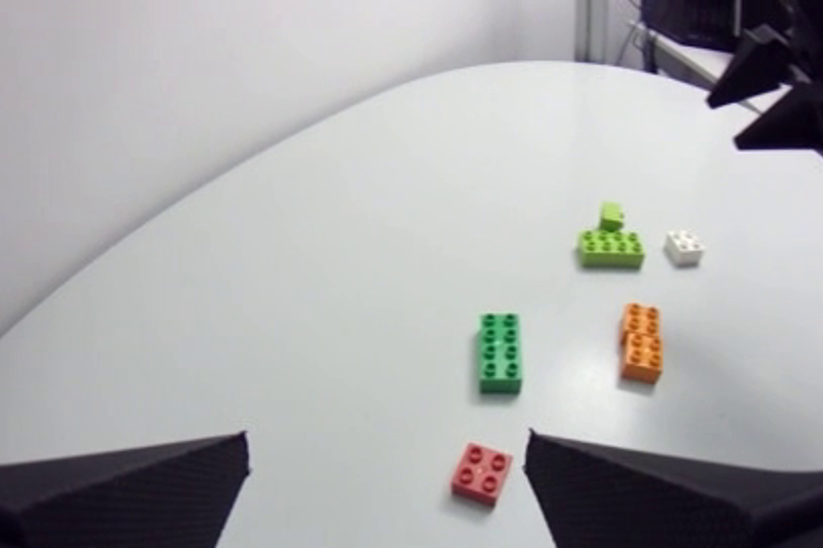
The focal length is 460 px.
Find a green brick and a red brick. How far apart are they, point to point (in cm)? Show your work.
Green brick: pixel (500, 350), depth ≈ 33.6 cm
Red brick: pixel (480, 476), depth ≈ 27.4 cm
Offset in the image plane ≈ 8.0 cm
Depth offset = 33.6 - 27.4 = 6.2 cm
Total distance = sqrt(offset in the image plane^2 + depth offset^2) = sqrt(8.0^2 + 6.2^2) = 10.1 cm
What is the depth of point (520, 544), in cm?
25.7
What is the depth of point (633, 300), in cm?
37.0
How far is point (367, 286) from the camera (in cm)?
43.1
